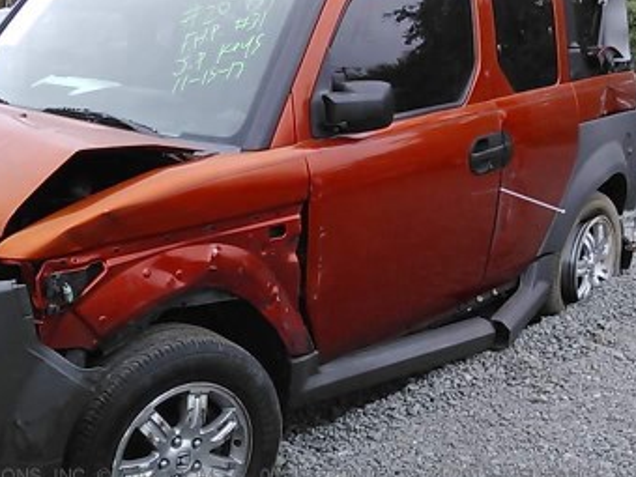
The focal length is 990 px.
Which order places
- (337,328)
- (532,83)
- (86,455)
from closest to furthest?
(86,455), (337,328), (532,83)

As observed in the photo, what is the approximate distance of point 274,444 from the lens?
10.5ft

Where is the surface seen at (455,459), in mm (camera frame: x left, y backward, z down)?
(-503, -3678, 812)

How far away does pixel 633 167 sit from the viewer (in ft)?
18.2

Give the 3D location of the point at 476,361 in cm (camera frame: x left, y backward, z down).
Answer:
(-72, -459, 57)

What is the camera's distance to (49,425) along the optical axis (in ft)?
8.69

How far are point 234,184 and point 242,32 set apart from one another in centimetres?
74

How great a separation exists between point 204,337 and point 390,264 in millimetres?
992

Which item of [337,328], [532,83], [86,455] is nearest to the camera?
[86,455]

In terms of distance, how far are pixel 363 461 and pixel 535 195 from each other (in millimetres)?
1606

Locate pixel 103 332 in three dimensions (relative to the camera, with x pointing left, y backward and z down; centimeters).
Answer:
(60, -276, 26)

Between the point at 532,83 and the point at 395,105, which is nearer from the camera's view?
the point at 395,105

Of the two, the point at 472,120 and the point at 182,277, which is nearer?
the point at 182,277

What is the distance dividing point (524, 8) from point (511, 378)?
64.8 inches

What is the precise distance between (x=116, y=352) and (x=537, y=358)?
247cm

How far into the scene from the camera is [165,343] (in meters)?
2.87

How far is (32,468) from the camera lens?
8.73 ft

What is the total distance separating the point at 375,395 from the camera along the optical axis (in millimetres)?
4241

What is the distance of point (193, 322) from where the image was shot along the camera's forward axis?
10.5 feet

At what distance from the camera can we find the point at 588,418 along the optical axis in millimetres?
4086

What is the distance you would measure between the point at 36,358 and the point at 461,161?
200 centimetres

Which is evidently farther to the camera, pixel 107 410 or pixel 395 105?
pixel 395 105

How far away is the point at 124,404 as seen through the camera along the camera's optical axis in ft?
9.00
